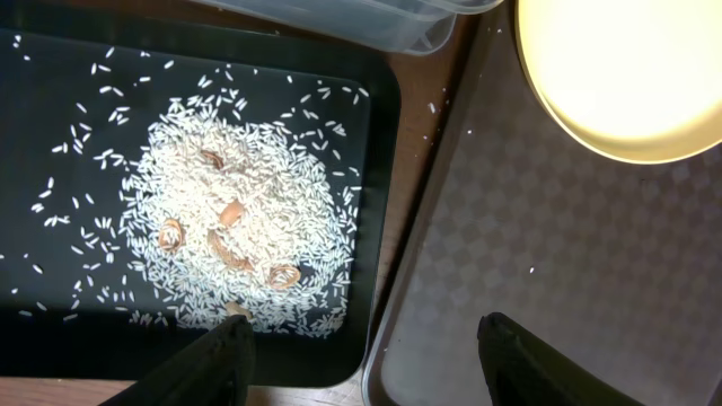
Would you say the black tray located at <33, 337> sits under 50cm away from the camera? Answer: Yes.
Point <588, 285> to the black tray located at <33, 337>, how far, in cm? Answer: Around 36.5cm.
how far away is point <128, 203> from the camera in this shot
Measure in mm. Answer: Around 215mm.
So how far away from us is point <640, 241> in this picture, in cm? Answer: 25.9cm, roughly.
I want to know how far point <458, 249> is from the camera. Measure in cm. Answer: 24.5cm from the camera.
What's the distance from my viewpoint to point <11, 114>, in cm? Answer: Around 20.0cm.
